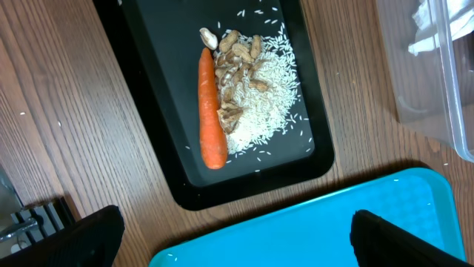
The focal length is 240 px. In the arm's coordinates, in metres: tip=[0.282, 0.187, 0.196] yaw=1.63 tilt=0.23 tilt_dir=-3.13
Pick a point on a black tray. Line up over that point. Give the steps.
Black tray: at (152, 27)
Where the gripper would land: (236, 128)
Error right in the image ≈ -0.095 m
Error up in the image ≈ 0.110 m
Image right, in the arm's axes = (cos(yaw), sin(yaw)) = (cos(1.63), sin(1.63)) = (-0.059, 0.998)
Image up, in the arm's axes = (-sin(yaw), cos(yaw)) = (-0.998, -0.059)
Move = error right × image right + error up × image up = -0.095 × (-0.059, 0.998) + 0.110 × (-0.998, -0.059) = (-0.104, -0.101) m
Target = tip + move = (0.282, 0.187) + (-0.104, -0.101) = (0.178, 0.086) m
Length of the move = √((-0.104)² + (-0.101)²) = 0.145 m
Already lined up (within 0.02 m)? 0.145 ≥ 0.02, so no
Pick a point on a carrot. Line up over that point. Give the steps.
Carrot: at (212, 140)
Where the gripper would land: (236, 128)
Error right in the image ≈ -0.026 m
Error up in the image ≈ -0.013 m
Image right, in the arm's axes = (cos(yaw), sin(yaw)) = (cos(1.63), sin(1.63)) = (-0.059, 0.998)
Image up, in the arm's axes = (-sin(yaw), cos(yaw)) = (-0.998, -0.059)
Move = error right × image right + error up × image up = -0.026 × (-0.059, 0.998) + (-0.013) × (-0.998, -0.059) = (0.015, -0.025) m
Target = tip + move = (0.282, 0.187) + (0.015, -0.025) = (0.297, 0.162) m
Length of the move = √(0.015² + (-0.025)²) = 0.029 m
Already lined up (within 0.02 m)? 0.029 ≥ 0.02, so no
